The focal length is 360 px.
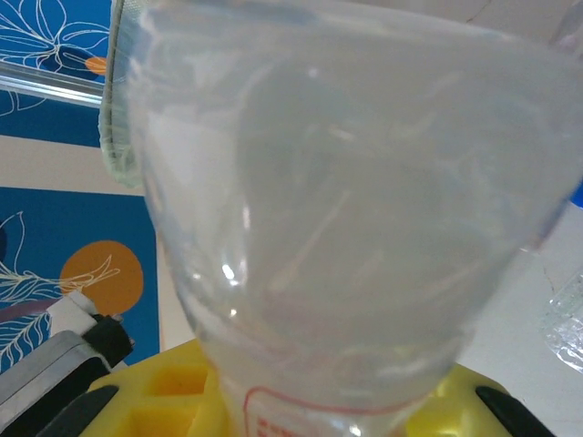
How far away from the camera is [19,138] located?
723 mm

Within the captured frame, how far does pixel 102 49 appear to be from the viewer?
71.0 cm

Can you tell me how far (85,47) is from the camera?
699mm

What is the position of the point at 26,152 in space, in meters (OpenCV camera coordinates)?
(-0.537, -0.135, 0.724)

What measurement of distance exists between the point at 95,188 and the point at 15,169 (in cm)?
14.4

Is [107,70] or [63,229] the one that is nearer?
[107,70]

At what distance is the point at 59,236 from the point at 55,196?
85 millimetres

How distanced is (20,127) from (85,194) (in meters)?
0.180

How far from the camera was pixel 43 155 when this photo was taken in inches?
29.13

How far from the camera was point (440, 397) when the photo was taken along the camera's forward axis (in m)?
0.062

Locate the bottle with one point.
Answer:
(346, 209)

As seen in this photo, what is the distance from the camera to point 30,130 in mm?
738

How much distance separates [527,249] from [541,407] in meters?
0.134

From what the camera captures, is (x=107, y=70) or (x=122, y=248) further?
(x=122, y=248)

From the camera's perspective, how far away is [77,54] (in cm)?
71.2

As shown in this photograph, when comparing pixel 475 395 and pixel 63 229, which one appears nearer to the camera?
pixel 475 395

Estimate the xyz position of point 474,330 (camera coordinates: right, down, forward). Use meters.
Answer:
(0.183, 0.111, 0.352)

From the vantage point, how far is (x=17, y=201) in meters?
0.695
